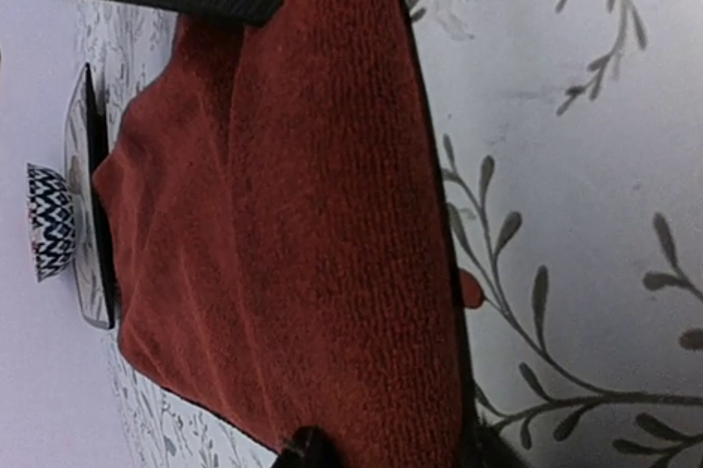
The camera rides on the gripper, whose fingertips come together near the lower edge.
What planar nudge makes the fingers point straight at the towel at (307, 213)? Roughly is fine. 16 mm left, 44 mm up
